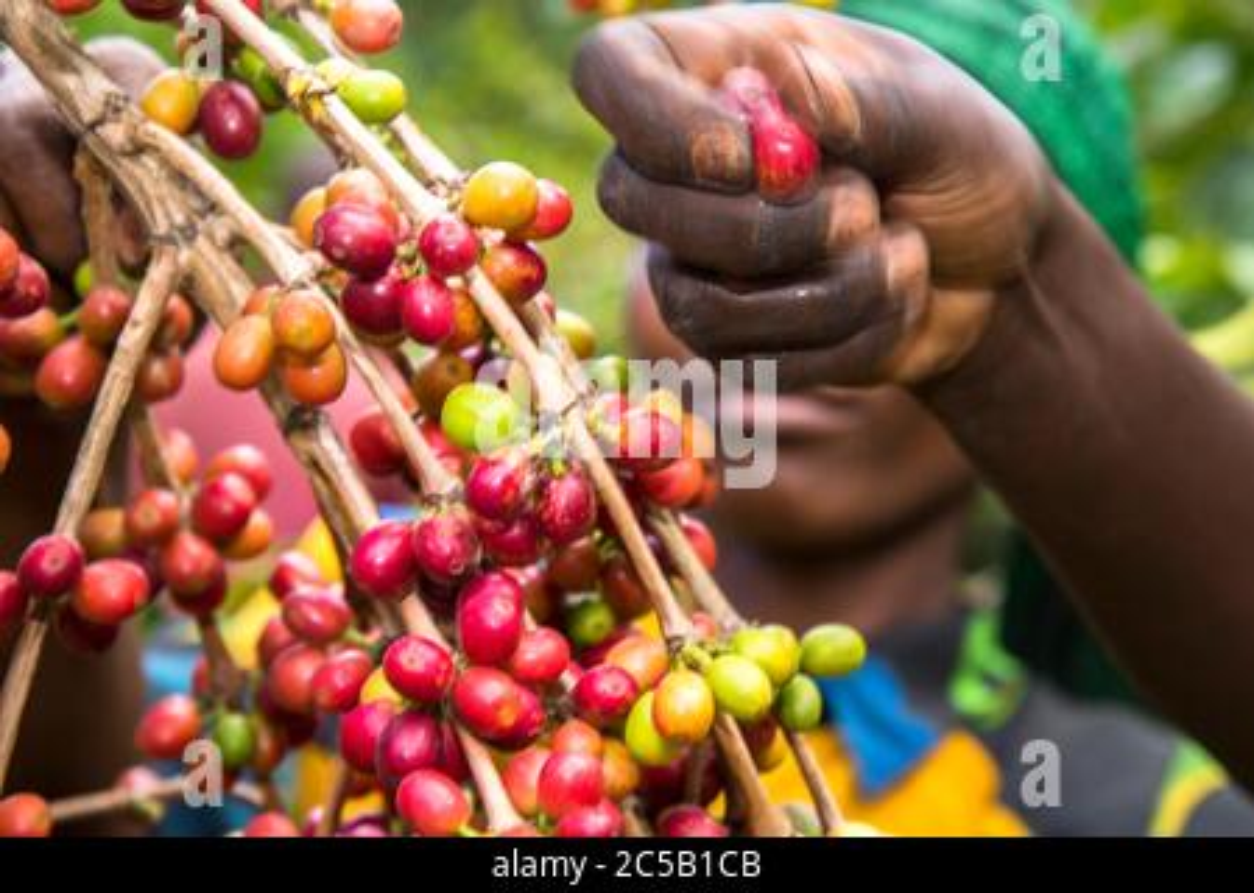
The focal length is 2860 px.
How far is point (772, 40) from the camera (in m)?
0.345
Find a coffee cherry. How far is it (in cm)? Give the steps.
Pixel: (772, 138)
Edge pixels: (738, 68), (800, 193)
Apparent size = √((800 - 738)² + (193 - 68)²) = 140 px
Real size ≈ 1.7 cm
Depth = focal length × real size / apparent size = 2860 × 1.7 / 140 = 34.7 cm
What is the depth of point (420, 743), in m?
0.325
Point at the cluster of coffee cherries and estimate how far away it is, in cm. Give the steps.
Pixel: (397, 283)
Edge pixels: (216, 366), (571, 205)
Apparent size = √((571 - 216)² + (366 - 205)²) = 390 px
Real size ≈ 4.5 cm
Depth = focal length × real size / apparent size = 2860 × 4.5 / 390 = 33.0 cm
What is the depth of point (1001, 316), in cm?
40.3
